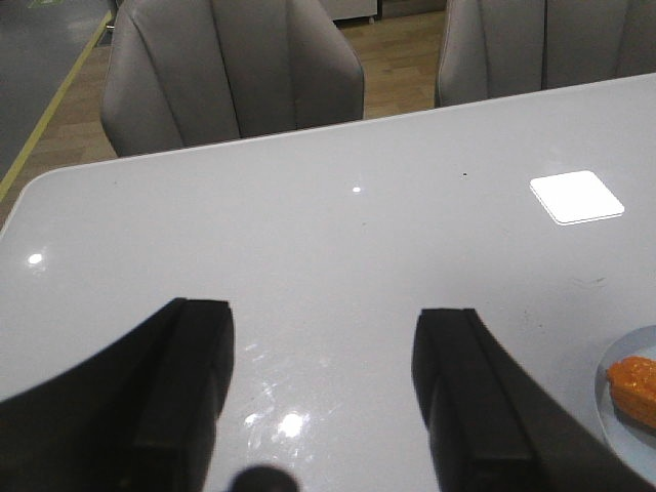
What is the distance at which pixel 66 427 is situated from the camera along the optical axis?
0.219 ft

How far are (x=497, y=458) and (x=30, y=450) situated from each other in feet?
0.204

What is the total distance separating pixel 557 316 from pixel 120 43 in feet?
2.927

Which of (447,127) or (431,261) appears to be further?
(447,127)

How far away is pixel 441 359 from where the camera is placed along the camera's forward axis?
9.5 cm

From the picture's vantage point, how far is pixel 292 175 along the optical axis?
72.7 centimetres

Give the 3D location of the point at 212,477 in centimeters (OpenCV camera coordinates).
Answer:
(-9.4, 20.5, 40.8)

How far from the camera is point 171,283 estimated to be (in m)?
0.584

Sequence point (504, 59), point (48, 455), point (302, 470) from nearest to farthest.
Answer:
point (48, 455) → point (302, 470) → point (504, 59)

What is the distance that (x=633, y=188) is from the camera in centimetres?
63.4

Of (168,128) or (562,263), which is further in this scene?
(168,128)

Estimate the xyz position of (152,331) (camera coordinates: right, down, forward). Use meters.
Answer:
(-0.034, 0.021, 0.096)

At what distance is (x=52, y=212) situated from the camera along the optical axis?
28.06 inches

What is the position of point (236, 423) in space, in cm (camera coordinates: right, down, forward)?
(-8.1, 17.5, 44.2)

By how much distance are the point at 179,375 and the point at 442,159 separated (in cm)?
66.9

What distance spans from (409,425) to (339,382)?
0.073m

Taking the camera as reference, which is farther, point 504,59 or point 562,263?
point 504,59

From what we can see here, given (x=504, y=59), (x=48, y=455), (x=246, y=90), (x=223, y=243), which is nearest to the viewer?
(x=48, y=455)

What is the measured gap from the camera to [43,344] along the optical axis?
53.2 cm

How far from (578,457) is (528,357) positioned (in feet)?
1.414

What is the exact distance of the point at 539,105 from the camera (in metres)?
0.812

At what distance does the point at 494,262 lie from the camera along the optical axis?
559mm

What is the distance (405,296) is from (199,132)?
26.97 inches
